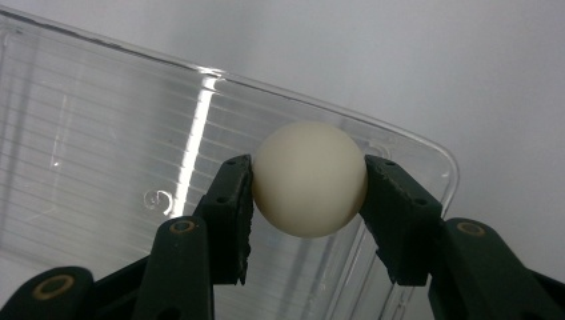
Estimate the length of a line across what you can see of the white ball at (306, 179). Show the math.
Physical size ≈ 3.3 cm
Endpoints: (253, 179), (367, 179)
Size in pixels = 367 - 253 = 114 px
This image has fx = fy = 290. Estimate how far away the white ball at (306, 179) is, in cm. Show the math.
Distance from the camera = focal length * physical size / size in pixels = 290 * 3.3 / 114 = 8.4 cm
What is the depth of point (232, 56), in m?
0.17
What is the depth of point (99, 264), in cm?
20.1
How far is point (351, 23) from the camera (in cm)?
16.5
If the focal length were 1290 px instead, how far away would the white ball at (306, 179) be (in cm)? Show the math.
Distance from the camera = focal length * physical size / size in pixels = 1290 * 3.3 / 114 = 37.3 cm
